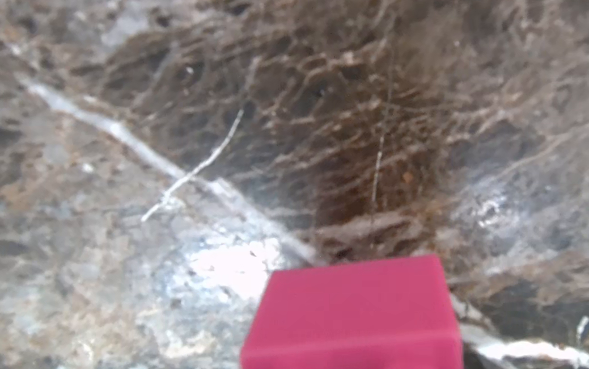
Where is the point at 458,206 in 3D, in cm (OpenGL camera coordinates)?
(3.8, -0.5, -8.3)

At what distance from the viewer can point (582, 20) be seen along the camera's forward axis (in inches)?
2.48

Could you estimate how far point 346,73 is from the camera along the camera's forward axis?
0.251 ft

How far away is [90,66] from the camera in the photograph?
8.6 cm

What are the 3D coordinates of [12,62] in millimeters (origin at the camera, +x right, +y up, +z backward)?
(-55, 23, -89)

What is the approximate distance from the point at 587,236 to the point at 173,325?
4.20 inches

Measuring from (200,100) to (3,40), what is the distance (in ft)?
0.126

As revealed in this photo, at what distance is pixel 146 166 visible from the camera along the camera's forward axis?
93 millimetres

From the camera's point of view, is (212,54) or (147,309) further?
(147,309)

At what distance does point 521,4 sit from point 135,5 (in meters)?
0.075

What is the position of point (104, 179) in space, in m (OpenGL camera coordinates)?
(-0.041, 0.001, -0.096)

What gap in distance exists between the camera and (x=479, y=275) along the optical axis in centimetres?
8.9

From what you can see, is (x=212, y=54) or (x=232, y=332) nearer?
(x=212, y=54)

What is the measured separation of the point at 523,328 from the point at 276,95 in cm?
8.4

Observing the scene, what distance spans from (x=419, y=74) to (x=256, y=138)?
3.7cm

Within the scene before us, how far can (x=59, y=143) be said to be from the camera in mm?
95

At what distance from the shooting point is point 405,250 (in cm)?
9.0

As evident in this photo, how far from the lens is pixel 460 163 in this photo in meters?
0.079

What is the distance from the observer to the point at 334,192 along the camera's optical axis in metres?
0.087
